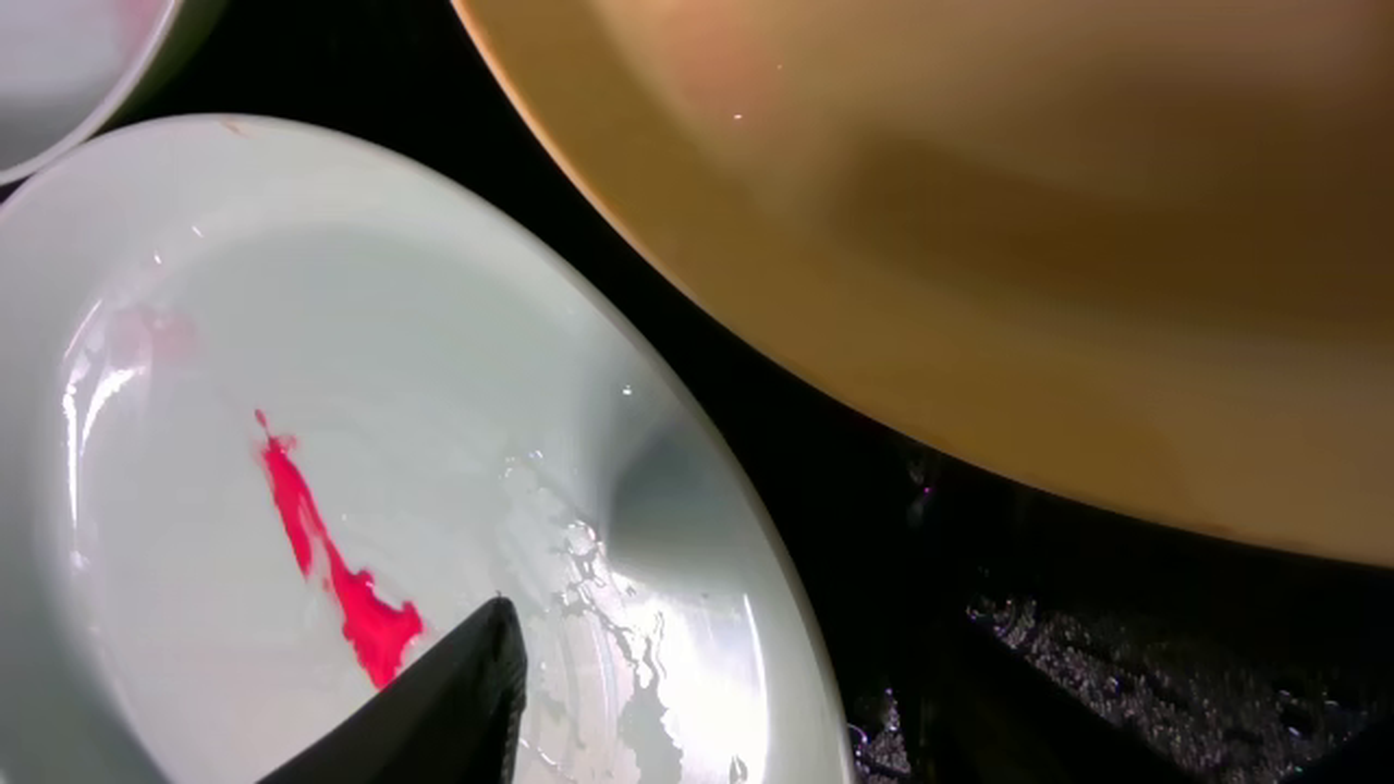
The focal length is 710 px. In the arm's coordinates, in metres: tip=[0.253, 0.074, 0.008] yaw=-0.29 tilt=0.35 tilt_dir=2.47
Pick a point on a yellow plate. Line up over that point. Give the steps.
Yellow plate: at (1164, 382)
Spot straight below the gripper: (706, 616)
Error right in the image ≈ 0.048 m
Error up in the image ≈ 0.041 m
Image right, in the arm's axes = (cos(yaw), sin(yaw)) = (cos(-0.29), sin(-0.29)) = (0.958, -0.286)
Image up, in the arm's axes = (-sin(yaw), cos(yaw)) = (0.286, 0.958)
Move = error right · image right + error up · image up = 0.048 · (0.958, -0.286) + 0.041 · (0.286, 0.958) = (0.058, 0.026) m
Goal = tip + move = (0.253, 0.074) + (0.058, 0.026) = (0.311, 0.100) m
Length of the move = √(0.058² + 0.026²) = 0.064 m
Lined up to begin with (within 0.02 m)? 0.064 ≥ 0.02, so no
